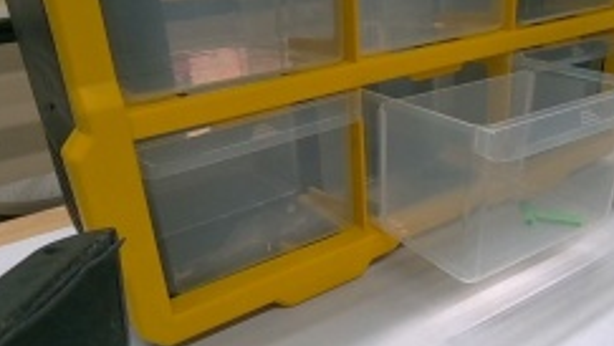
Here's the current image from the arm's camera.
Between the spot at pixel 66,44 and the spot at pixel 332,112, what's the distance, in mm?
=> About 125 millimeters.
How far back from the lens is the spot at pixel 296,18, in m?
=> About 0.265 meters.
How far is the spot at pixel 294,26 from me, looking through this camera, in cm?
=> About 26.5 centimeters.
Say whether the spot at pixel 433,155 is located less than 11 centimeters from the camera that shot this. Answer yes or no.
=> No.
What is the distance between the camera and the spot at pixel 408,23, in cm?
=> About 30.2 centimeters.
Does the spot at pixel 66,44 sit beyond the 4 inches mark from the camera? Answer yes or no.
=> Yes.
